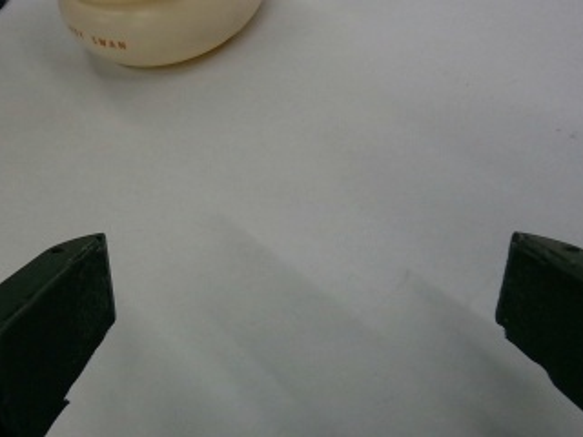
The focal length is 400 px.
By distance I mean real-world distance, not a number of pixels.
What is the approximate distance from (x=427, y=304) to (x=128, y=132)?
5.38 inches

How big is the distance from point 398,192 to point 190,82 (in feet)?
0.347

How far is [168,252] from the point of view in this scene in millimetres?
138

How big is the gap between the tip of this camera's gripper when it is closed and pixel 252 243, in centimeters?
2.8

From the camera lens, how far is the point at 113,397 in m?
0.115

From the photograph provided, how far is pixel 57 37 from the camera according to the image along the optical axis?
0.683 feet

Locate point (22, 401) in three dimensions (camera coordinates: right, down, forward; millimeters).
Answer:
(-42, 29, 59)

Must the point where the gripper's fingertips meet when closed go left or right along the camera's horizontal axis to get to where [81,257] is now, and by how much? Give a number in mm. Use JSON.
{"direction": "left", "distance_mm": 43}

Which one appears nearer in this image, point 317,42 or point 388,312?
point 388,312

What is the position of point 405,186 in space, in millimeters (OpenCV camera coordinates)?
(40, -11, 141)

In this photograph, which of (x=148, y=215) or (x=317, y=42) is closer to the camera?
(x=148, y=215)

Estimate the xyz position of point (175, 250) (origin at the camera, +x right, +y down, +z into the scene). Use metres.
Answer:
(-0.041, 0.011, 0.138)

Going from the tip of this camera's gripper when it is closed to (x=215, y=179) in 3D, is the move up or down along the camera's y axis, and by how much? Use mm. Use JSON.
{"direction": "up", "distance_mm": 21}

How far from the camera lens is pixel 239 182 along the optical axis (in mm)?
149

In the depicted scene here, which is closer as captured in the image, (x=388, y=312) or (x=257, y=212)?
(x=388, y=312)

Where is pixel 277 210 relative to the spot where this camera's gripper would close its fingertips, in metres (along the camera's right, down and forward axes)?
(-0.007, -0.009, 0.029)

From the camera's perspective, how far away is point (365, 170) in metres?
0.146

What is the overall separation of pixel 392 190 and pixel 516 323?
7.1 centimetres

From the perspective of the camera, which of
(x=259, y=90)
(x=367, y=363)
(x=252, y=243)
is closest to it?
(x=367, y=363)

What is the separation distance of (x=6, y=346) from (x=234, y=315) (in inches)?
2.91

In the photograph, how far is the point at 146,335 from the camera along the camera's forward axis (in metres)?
0.124

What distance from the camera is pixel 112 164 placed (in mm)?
160

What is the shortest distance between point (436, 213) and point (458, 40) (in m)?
0.088

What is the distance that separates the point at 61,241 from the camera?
143 millimetres

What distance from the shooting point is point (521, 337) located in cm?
7.6

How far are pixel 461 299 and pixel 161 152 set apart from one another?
0.403ft

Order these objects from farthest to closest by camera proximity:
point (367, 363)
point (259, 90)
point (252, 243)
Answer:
point (259, 90) > point (252, 243) > point (367, 363)
